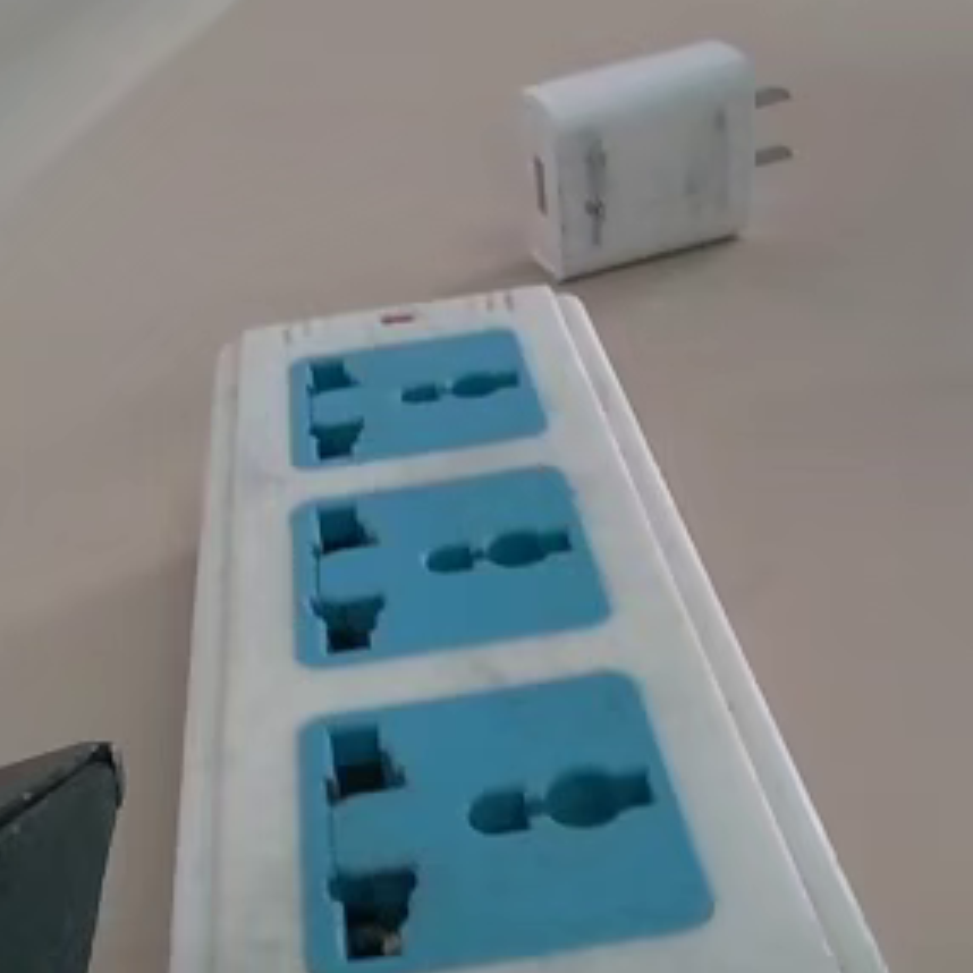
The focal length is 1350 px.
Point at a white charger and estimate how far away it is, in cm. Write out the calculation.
Location: (641, 154)
Edge pixels: (531, 186), (752, 131)
Size in pixels = sqrt((752 - 531)^2 + (186 - 131)^2) = 228 px
Physical size ≈ 4.6 cm
Distance = focal length * physical size / size in pixels = 1350 * 4.6 / 228 = 27.2 cm
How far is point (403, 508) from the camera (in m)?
0.157
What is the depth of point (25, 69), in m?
0.434
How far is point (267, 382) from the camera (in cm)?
18.6
